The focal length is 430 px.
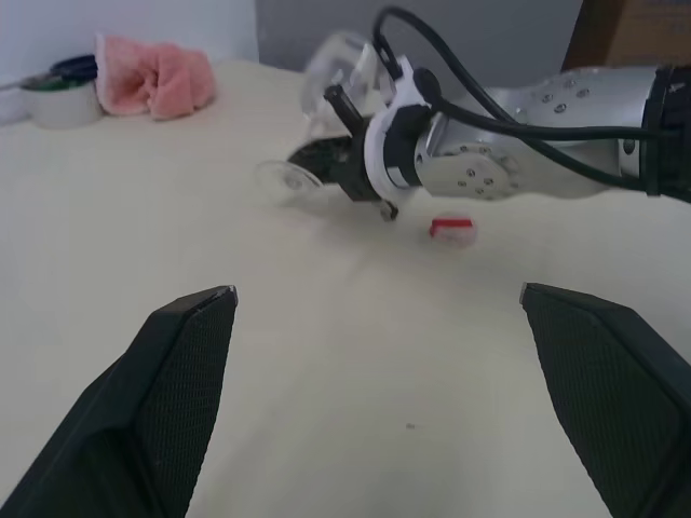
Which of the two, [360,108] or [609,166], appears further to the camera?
[360,108]

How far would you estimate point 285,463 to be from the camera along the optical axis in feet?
0.67

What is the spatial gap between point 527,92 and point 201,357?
225 mm

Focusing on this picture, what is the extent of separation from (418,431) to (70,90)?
1.823 ft

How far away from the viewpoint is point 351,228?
360mm

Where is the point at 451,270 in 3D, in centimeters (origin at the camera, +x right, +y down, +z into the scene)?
(7.9, 0.7, 31.9)

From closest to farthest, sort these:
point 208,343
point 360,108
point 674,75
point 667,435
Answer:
point 667,435 → point 208,343 → point 674,75 → point 360,108

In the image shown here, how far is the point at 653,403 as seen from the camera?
0.203 ft

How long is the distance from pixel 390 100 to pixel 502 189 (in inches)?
3.67

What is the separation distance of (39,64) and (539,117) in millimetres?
617

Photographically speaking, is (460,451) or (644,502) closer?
(644,502)

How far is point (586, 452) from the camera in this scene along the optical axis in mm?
78

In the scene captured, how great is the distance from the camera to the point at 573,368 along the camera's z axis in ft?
0.27

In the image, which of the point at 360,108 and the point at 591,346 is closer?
the point at 591,346

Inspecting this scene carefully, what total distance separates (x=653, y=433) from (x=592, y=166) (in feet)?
0.60

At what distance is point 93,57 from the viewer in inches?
22.65

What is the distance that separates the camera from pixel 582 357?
0.259ft

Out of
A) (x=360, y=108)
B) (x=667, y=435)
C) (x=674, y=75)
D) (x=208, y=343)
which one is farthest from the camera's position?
(x=360, y=108)

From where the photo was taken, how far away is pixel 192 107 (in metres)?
0.56

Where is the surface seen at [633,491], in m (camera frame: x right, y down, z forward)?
(0.045, 0.036, 0.066)

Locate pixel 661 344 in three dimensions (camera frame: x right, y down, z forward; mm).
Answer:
(50, 14, 67)

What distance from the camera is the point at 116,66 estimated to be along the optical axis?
1.774 ft

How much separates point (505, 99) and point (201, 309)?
21.6 cm
